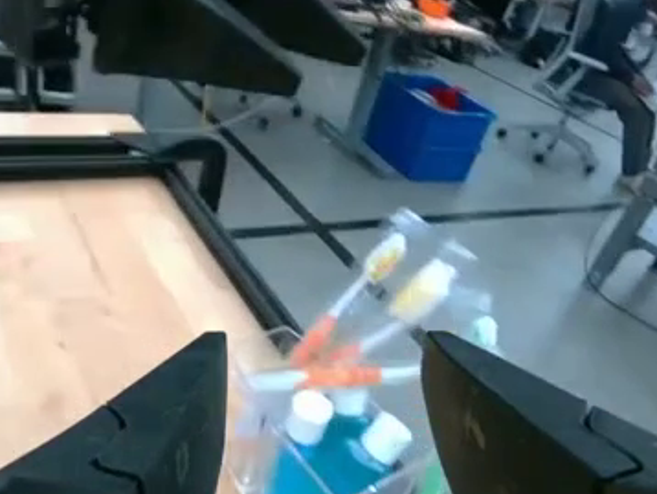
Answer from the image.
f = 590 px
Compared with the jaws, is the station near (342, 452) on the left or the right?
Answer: Right
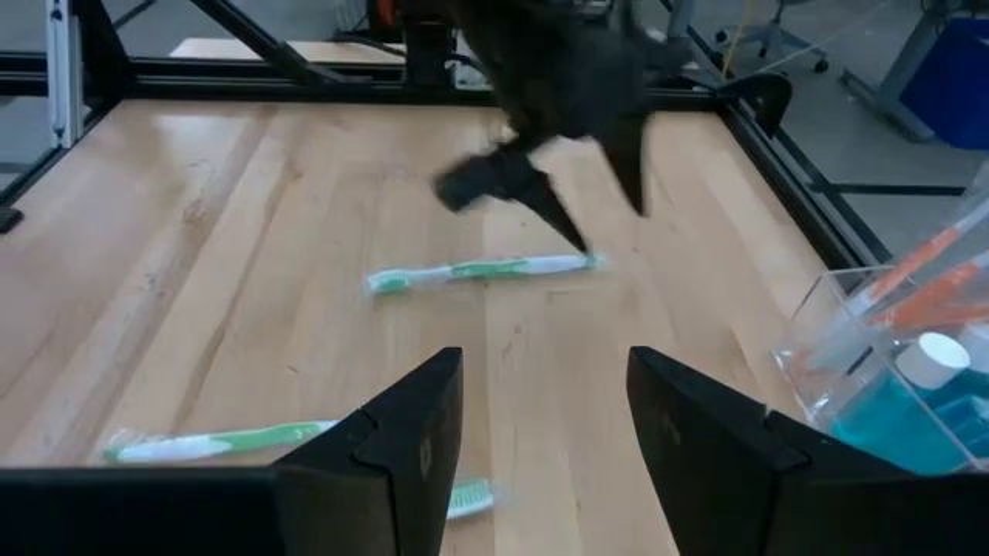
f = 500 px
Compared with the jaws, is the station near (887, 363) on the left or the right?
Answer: Right
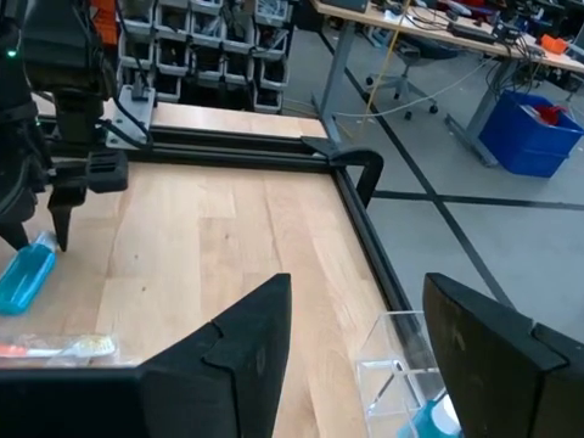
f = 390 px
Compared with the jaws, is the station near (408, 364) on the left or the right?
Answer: Right
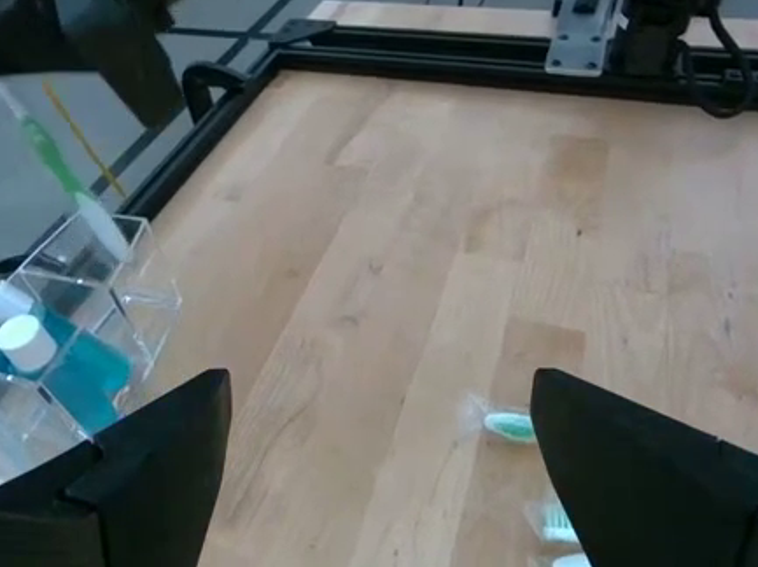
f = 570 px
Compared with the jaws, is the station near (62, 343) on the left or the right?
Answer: Left
